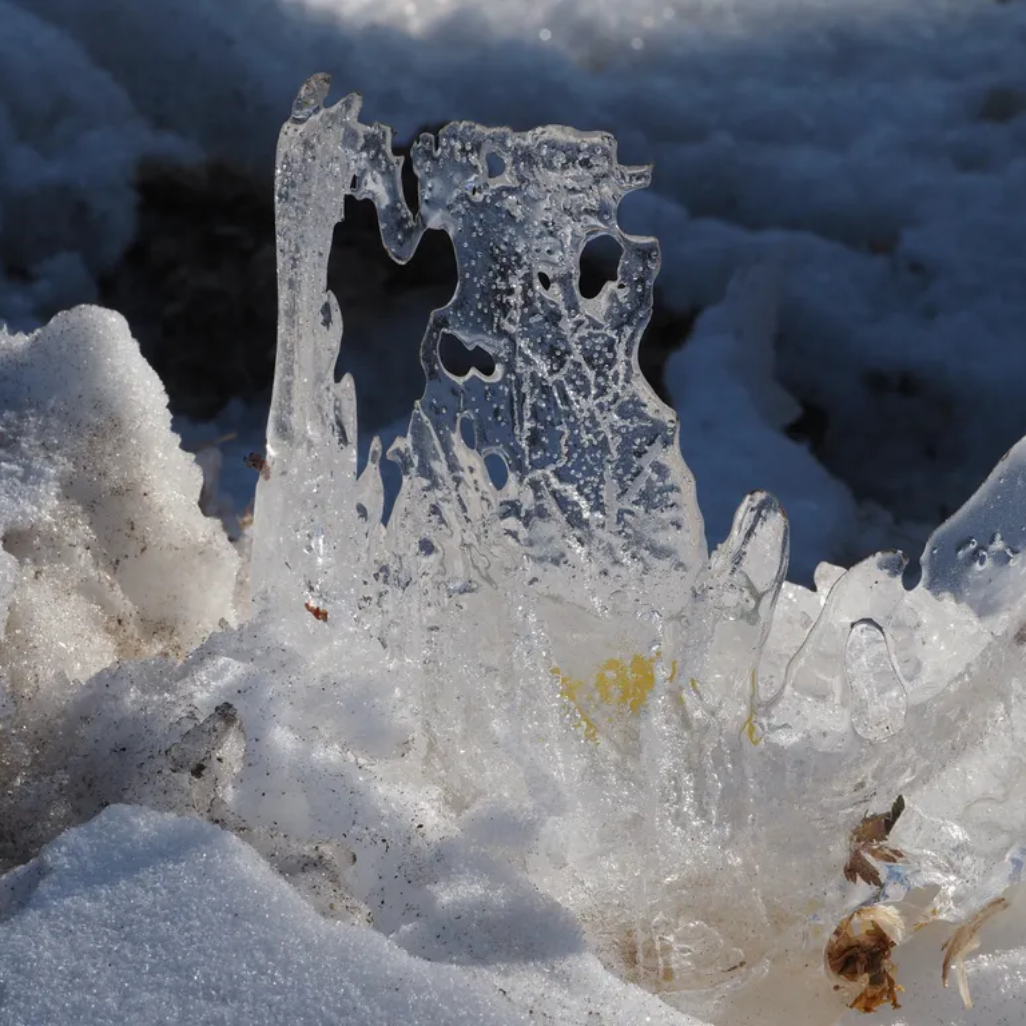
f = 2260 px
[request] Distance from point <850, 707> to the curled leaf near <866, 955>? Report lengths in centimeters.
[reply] 3.8cm.
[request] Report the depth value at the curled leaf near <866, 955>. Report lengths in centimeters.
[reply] 32.4cm.
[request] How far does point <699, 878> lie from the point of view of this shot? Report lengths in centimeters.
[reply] 33.9cm.
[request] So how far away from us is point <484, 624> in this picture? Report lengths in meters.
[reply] 0.351m.
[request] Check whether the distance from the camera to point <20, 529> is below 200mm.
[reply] No.
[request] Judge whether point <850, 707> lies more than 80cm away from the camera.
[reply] No.
